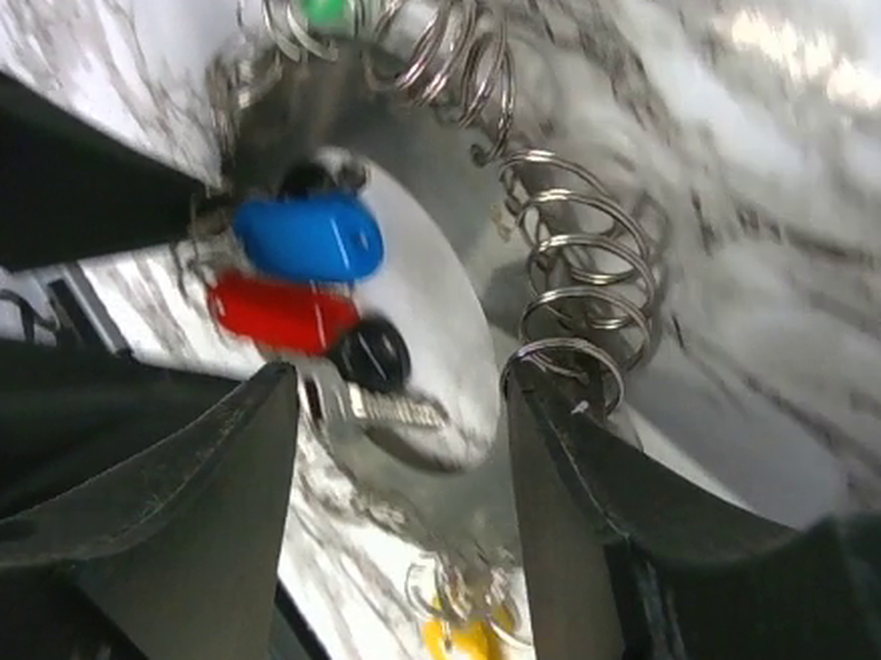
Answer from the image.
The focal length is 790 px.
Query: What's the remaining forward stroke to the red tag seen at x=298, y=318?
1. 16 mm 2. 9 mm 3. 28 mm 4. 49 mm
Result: 4
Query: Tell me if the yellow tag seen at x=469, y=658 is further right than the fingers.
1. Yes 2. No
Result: 1
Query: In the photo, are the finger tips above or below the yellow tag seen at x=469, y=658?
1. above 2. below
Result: 1
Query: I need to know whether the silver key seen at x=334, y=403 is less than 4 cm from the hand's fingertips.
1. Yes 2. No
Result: 2
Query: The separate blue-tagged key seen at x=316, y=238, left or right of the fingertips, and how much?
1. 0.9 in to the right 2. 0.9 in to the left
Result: 2
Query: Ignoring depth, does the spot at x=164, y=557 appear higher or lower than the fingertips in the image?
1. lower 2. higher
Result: 1
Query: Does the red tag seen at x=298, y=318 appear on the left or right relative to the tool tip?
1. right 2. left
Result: 2
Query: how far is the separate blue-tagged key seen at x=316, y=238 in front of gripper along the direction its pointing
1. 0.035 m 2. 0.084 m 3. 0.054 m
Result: 3
